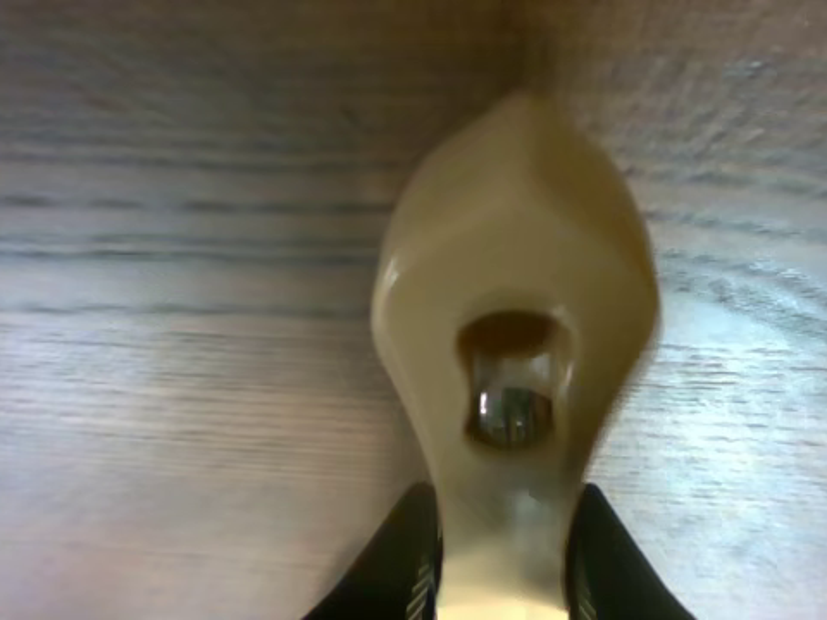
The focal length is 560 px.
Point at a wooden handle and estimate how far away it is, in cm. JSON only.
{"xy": [514, 309], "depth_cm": 7.0}
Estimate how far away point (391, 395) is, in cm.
10.2
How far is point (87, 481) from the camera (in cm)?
12.2
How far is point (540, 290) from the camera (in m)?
0.07
